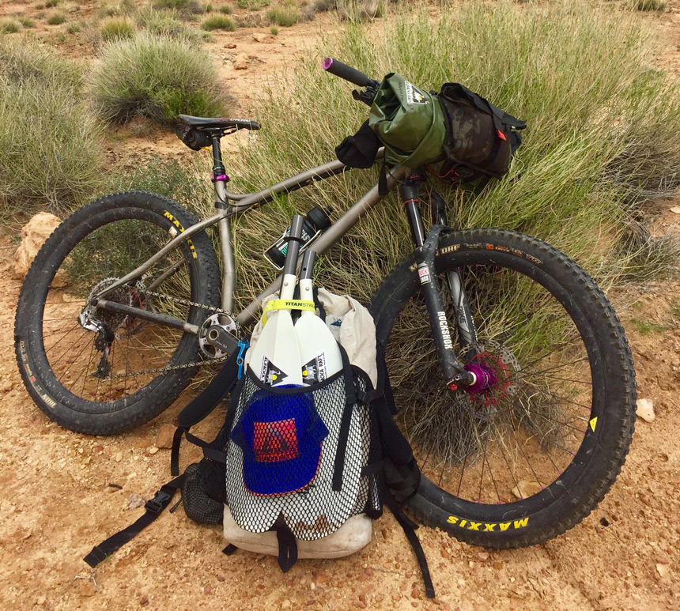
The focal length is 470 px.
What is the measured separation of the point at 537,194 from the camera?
220cm

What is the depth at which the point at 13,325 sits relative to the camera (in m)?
3.15

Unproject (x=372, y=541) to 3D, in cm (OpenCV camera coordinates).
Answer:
(13, 91, 183)

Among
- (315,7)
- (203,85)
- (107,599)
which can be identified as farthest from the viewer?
(315,7)

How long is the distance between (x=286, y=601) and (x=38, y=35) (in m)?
13.7

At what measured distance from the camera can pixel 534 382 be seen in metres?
2.20

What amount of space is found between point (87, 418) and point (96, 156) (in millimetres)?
3220

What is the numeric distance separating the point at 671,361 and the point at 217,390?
7.63 feet

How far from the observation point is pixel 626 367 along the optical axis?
154 centimetres

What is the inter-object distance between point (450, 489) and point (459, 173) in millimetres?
1367

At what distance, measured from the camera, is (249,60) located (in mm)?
8469

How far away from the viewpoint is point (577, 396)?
7.42 ft

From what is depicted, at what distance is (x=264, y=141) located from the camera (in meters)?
3.15

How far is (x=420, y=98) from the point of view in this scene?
177cm

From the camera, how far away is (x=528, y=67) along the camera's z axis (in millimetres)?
2781

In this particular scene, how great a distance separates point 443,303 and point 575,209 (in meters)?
0.99

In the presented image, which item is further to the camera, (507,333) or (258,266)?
(258,266)

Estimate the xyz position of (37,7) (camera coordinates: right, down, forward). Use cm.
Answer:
(-943, -930, 1476)

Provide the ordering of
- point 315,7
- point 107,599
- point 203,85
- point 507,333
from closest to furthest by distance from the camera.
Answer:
point 107,599 → point 507,333 → point 203,85 → point 315,7

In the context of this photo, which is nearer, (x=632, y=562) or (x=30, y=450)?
(x=632, y=562)

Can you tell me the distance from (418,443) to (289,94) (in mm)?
2965

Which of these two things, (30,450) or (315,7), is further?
(315,7)

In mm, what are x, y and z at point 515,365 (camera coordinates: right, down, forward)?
(687, 236, 1856)
